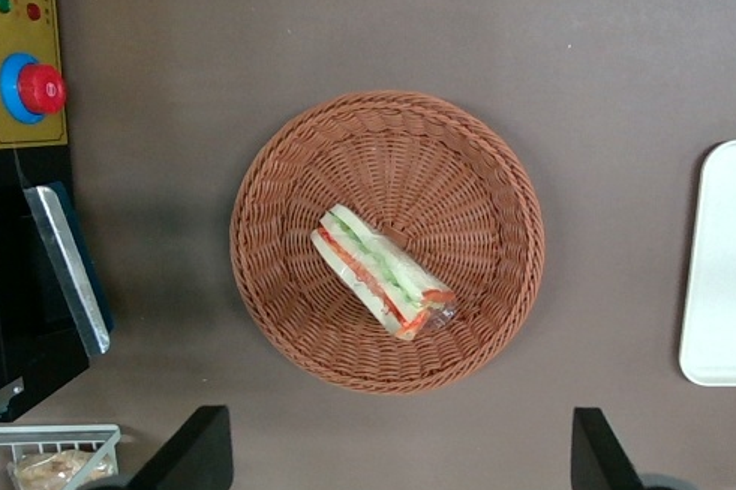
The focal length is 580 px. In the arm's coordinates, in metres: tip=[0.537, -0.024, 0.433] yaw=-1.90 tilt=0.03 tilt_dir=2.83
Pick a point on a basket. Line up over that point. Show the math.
Basket: at (403, 158)
Going straight down, the gripper lands at: (434, 199)
Gap right in the image ~ -0.028 m
Gap up in the image ~ 0.040 m
Image right, in the arm's axes = (cos(yaw), sin(yaw)) = (cos(-1.90), sin(-1.90)) = (-0.323, -0.946)
Image up, in the arm's axes = (-sin(yaw), cos(yaw)) = (0.946, -0.323)
Move = gap right * image right + gap up * image up = -0.028 * (-0.323, -0.946) + 0.040 * (0.946, -0.323) = (0.047, 0.014) m
Goal = tip + move = (0.537, -0.024) + (0.047, 0.014) = (0.584, -0.010) m
Length of the move = sqrt(0.047**2 + 0.014**2) = 0.049 m
Already lined up (within 0.02 m)? 0.049 >= 0.02, so no
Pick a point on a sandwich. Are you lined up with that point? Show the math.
Sandwich: at (400, 292)
Going straight down, the gripper lands at: (434, 199)
Gap right in the image ~ -0.027 m
Gap up in the image ~ -0.066 m
Image right, in the arm's axes = (cos(yaw), sin(yaw)) = (cos(-1.90), sin(-1.90)) = (-0.323, -0.946)
Image up, in the arm's axes = (-sin(yaw), cos(yaw)) = (0.946, -0.323)
Move = gap right * image right + gap up * image up = -0.027 * (-0.323, -0.946) + (-0.066) * (0.946, -0.323) = (-0.054, 0.047) m
Goal = tip + move = (0.537, -0.024) + (-0.054, 0.047) = (0.483, 0.023) m
Length of the move = sqrt((-0.054)**2 + 0.047**2) = 0.072 m
Lined up (within 0.02 m)? 0.072 >= 0.02, so no
